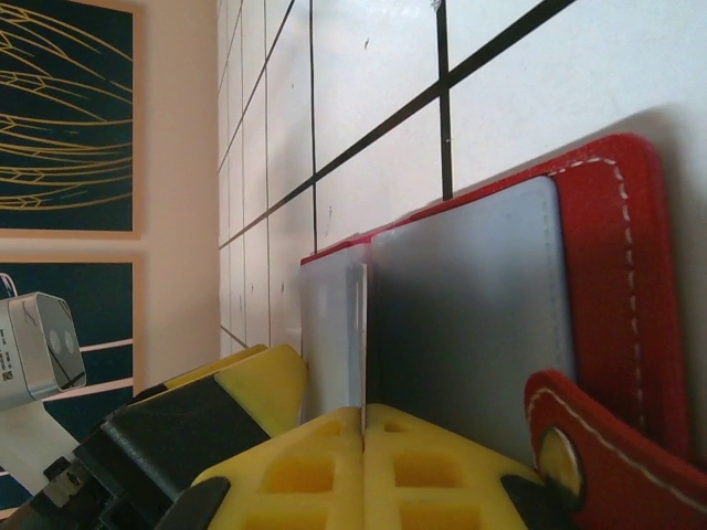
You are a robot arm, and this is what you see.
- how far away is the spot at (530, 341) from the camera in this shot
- 7.1 cm
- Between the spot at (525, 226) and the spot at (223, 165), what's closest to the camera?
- The spot at (525, 226)
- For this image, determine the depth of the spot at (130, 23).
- 60.1 cm
